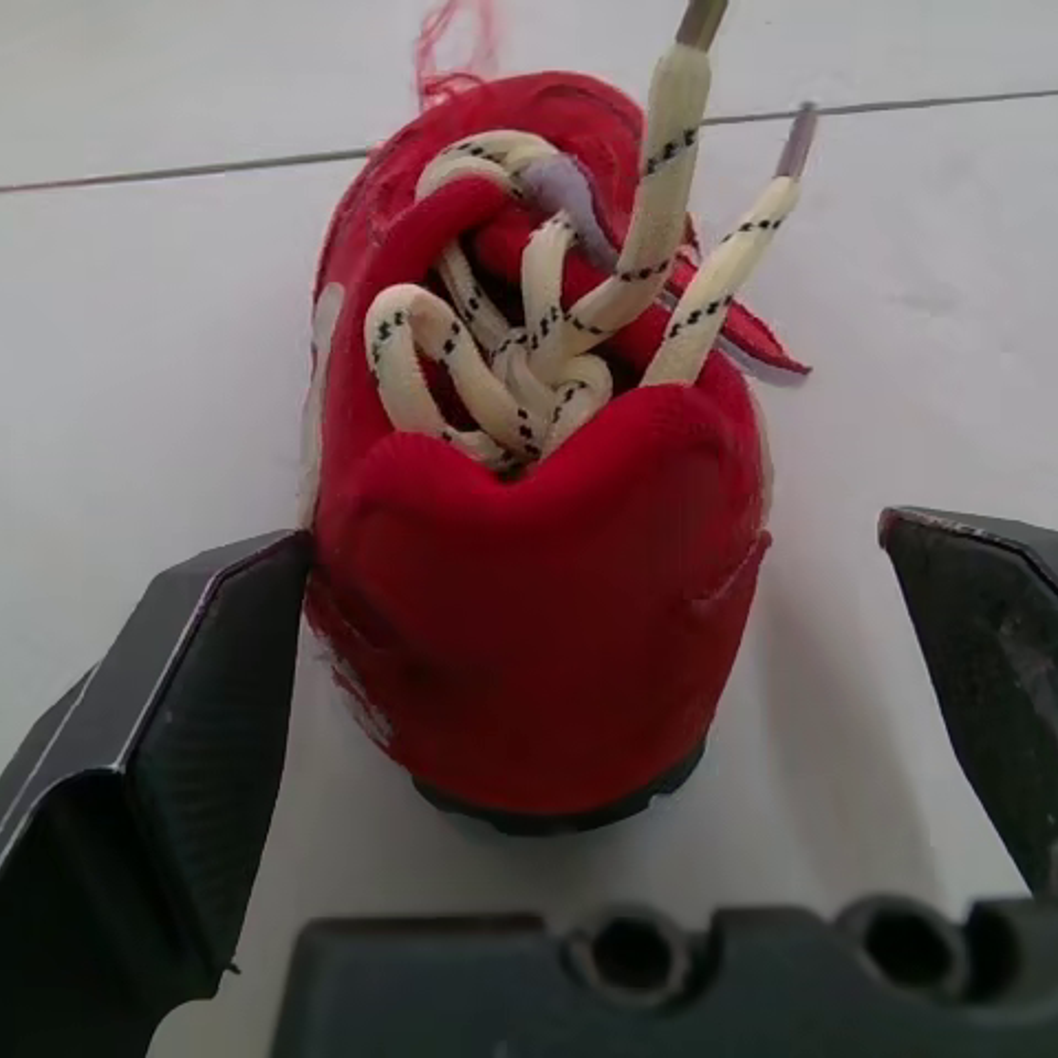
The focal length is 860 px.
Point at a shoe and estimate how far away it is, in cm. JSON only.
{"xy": [538, 472], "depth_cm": 7.4}
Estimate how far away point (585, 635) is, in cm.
8.1
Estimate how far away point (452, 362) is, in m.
0.087
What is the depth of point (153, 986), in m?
0.065
